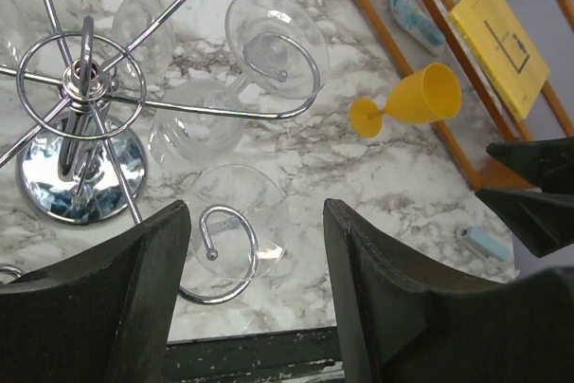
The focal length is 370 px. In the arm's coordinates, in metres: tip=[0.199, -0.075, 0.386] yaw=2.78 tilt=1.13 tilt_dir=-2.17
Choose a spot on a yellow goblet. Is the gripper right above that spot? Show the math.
Yellow goblet: pixel (419, 100)
Where the gripper would land: (140, 226)
Error right in the image ~ 0.344 m
Error up in the image ~ 0.172 m
Image right, in the arm's axes = (cos(yaw), sin(yaw)) = (cos(2.78), sin(2.78)) = (-0.935, 0.354)
Image up, in the arm's axes = (-sin(yaw), cos(yaw)) = (-0.354, -0.935)
Move = error right * image right + error up * image up = 0.344 * (-0.935, 0.354) + 0.172 * (-0.354, -0.935) = (-0.383, -0.039) m
Target = tip + move = (0.199, -0.075) + (-0.383, -0.039) = (-0.184, -0.114) m
Distance to move = sqrt((-0.383)**2 + (-0.039)**2) = 0.385 m
Lined up (within 0.02 m)? 0.385 >= 0.02, so no
